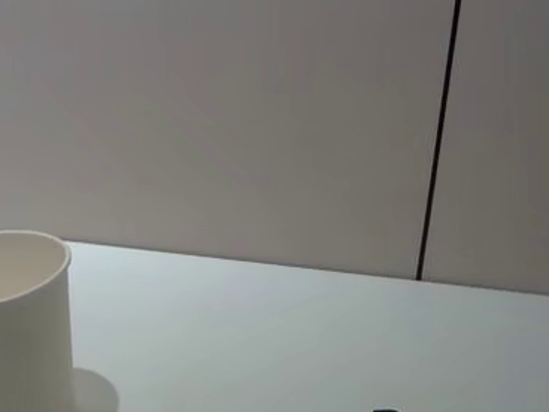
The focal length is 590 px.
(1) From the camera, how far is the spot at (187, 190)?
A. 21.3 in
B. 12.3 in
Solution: A
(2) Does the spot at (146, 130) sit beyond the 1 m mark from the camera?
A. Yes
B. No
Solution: B
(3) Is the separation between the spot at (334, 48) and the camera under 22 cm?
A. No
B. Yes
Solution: A
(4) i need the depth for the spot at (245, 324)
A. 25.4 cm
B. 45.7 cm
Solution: B
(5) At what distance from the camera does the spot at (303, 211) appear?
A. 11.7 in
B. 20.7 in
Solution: B
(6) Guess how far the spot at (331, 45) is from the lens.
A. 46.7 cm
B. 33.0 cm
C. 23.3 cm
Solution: A
